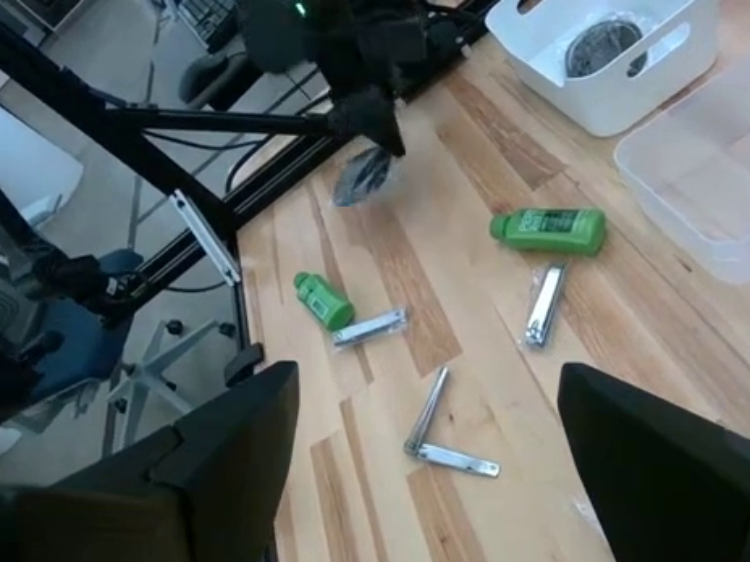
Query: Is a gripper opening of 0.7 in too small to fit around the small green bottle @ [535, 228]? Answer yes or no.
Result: Yes
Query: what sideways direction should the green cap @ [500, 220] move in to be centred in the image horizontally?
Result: left
